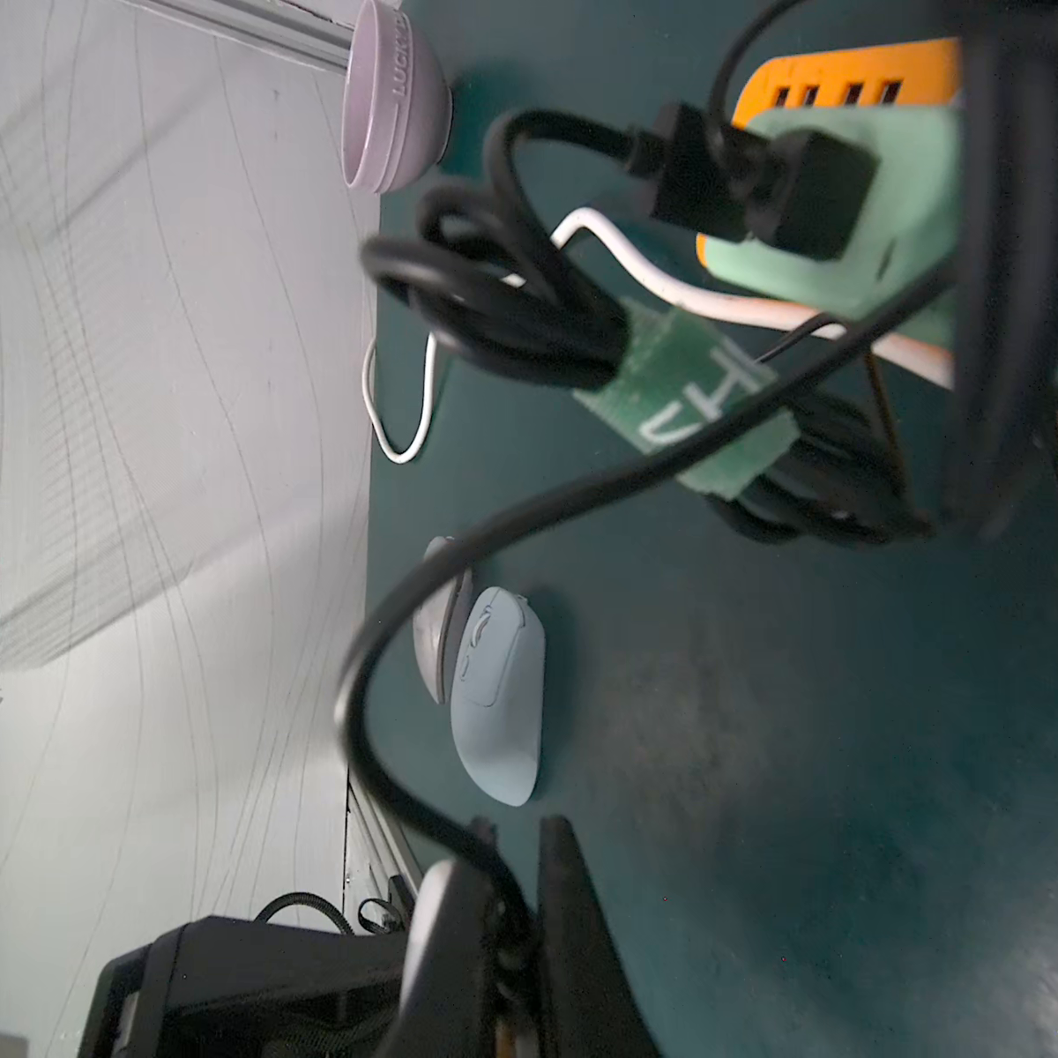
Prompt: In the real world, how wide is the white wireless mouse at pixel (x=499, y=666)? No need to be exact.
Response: 0.05 metres

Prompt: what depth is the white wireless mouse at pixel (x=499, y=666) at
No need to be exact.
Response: 0.29 metres

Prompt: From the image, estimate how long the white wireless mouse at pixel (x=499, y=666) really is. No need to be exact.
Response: 0.10 metres

